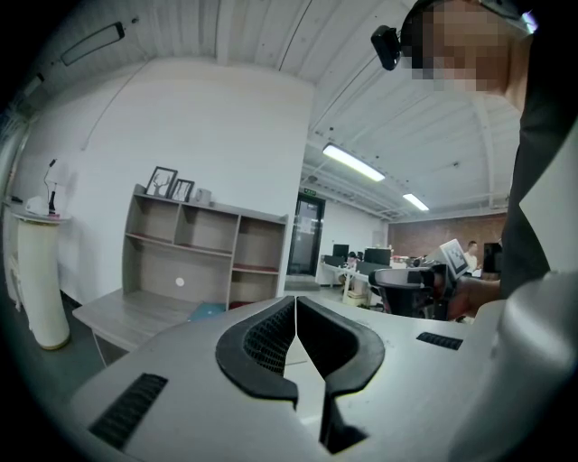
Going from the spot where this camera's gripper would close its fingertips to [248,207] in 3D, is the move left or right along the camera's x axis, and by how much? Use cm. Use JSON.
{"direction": "left", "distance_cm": 27.1}

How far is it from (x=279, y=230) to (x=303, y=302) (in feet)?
2.52

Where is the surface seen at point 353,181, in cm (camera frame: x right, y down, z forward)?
(147.2, -116.9, 298.8)

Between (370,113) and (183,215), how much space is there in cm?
218.5

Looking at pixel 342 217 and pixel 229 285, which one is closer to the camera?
pixel 229 285

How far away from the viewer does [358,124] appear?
1.47 m

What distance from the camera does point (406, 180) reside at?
239.0 cm

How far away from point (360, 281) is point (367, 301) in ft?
1.76

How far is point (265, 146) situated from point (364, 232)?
442.7cm

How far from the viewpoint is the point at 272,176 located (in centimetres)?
86.6

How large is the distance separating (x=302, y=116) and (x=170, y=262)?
1.46 m

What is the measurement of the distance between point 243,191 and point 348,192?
3.50 metres

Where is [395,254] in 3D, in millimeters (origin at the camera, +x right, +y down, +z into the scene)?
(3703, 841, 4176)

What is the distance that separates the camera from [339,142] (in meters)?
1.92

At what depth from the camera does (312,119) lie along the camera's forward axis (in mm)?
1586

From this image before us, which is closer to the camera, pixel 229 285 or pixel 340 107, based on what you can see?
pixel 229 285

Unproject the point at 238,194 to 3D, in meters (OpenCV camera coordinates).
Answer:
(-0.323, -0.222, 0.787)

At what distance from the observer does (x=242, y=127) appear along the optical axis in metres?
0.81

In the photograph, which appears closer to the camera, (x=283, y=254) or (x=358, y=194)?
(x=283, y=254)

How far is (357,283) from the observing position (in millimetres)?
2691

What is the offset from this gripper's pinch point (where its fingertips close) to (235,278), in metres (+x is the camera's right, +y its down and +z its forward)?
(-0.343, 0.230, 0.639)

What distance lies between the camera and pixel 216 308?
644 millimetres

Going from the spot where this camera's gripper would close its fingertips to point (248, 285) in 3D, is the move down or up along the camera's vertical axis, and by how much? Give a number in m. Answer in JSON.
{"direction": "down", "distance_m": 0.280}

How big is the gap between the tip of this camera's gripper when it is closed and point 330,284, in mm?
4168

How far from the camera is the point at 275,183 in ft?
2.86

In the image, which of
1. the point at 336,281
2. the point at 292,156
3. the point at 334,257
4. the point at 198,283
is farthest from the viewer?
the point at 336,281

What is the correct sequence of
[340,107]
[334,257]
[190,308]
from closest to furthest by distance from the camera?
1. [190,308]
2. [340,107]
3. [334,257]
